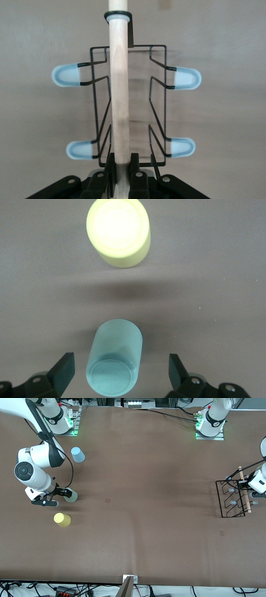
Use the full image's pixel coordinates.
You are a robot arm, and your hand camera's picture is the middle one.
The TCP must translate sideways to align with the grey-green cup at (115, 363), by 0.3 inches left.
